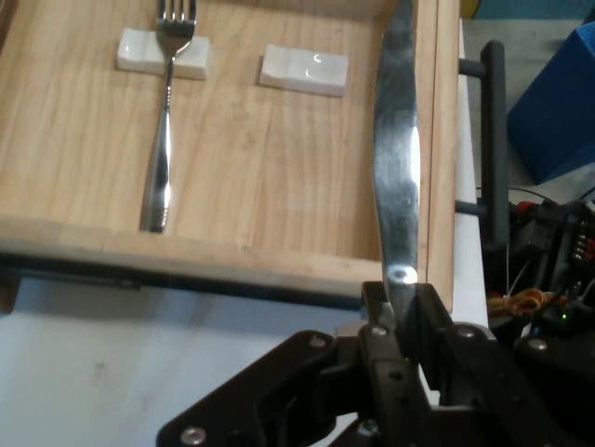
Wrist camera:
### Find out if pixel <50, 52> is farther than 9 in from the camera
Yep.

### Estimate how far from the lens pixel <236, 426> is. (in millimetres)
104

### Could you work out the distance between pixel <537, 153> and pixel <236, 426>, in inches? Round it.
46

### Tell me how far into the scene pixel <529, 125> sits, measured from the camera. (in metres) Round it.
1.14

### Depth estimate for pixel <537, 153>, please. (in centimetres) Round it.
114

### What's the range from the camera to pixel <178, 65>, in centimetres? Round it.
49

